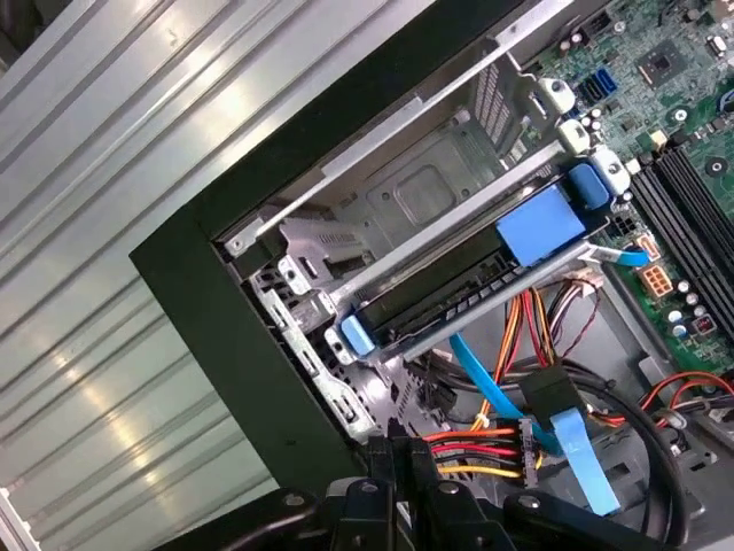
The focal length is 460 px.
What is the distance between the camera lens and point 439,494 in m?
0.11

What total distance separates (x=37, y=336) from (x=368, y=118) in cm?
41.2

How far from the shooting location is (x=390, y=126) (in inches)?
6.60

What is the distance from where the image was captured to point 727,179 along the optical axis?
0.28 m

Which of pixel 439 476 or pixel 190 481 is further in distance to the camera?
pixel 190 481

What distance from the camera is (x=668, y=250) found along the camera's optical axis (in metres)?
0.29

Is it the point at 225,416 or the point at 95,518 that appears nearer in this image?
the point at 225,416

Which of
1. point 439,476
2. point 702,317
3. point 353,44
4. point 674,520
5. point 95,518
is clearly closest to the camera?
point 439,476

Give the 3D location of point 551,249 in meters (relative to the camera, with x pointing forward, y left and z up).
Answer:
(0.172, -0.070, 0.012)

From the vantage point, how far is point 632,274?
0.974 ft

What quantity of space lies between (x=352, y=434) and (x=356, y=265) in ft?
0.40

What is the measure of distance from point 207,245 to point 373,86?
0.288 feet

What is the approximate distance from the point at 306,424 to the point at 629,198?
240 millimetres

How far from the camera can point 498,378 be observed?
268 millimetres

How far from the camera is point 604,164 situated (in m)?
0.16

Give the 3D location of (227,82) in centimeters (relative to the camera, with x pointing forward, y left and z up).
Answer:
(35.2, 10.9, 15.5)

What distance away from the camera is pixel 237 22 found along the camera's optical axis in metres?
0.34

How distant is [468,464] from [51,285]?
40.9 cm

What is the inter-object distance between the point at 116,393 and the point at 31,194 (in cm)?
19.2

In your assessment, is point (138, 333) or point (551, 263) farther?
point (138, 333)

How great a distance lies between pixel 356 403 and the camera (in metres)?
0.18

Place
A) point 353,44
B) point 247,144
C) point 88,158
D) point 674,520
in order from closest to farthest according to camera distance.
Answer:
point 674,520 < point 353,44 < point 247,144 < point 88,158

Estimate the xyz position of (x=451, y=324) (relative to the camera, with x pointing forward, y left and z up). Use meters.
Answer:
(0.191, -0.036, -0.018)
